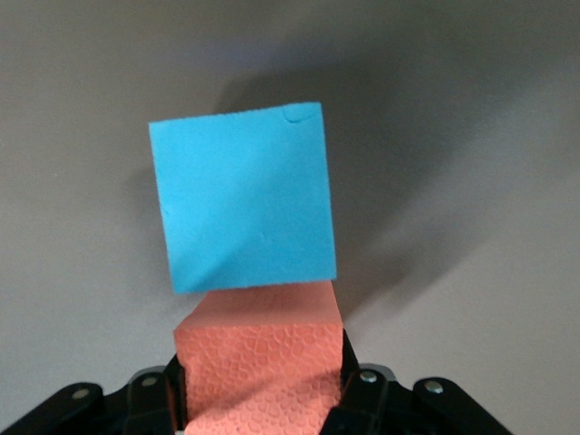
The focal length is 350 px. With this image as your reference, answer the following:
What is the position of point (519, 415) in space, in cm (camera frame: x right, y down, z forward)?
(12.1, 10.4, 18.4)

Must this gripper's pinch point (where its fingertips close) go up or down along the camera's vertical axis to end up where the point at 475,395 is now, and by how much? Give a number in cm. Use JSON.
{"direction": "down", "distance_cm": 3.4}

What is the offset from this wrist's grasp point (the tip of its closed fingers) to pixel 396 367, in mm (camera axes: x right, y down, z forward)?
(66, 18, 20)

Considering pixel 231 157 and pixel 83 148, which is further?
pixel 83 148

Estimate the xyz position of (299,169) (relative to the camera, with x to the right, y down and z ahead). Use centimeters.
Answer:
(0.2, -1.6, 11.7)

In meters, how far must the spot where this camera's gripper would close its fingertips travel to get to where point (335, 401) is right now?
0.05

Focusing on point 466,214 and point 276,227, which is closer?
point 276,227

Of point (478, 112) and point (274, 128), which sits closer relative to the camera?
point (274, 128)

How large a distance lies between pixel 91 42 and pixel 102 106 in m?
0.03

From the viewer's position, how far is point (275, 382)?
0.389 feet

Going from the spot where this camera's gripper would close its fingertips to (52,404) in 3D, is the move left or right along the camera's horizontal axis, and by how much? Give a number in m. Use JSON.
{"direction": "left", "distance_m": 0.061}

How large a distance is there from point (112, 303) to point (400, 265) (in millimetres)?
151

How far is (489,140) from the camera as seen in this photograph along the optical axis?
0.17 metres

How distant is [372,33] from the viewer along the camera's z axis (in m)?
0.17

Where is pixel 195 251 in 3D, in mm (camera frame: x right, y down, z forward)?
(-33, 11, 120)

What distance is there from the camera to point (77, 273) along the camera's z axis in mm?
183

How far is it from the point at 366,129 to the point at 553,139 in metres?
0.09

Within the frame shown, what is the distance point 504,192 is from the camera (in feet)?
0.57

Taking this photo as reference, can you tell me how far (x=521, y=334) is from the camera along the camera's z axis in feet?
0.59

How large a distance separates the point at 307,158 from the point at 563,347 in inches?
6.79

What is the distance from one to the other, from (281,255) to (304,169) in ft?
0.10

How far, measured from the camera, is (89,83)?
174 millimetres

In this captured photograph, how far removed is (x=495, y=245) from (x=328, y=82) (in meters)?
0.12

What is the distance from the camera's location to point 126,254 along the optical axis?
0.18 metres

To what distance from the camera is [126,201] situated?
179 millimetres
